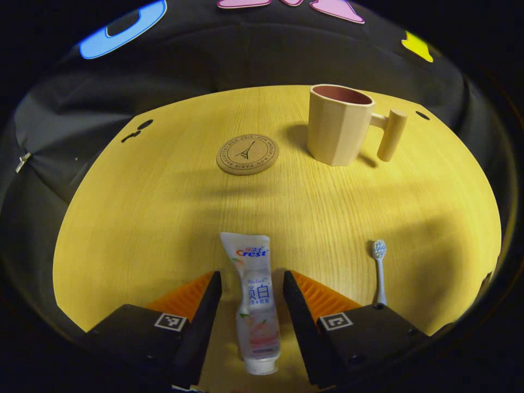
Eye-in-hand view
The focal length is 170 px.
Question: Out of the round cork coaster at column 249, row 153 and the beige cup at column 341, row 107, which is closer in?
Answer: the beige cup

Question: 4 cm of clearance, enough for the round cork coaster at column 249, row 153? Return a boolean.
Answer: false

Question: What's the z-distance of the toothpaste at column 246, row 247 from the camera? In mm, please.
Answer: ~148 mm

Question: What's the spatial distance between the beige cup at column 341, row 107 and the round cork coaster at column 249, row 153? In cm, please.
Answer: ~14.6 cm

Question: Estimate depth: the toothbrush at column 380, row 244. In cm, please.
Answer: ~14.1 cm

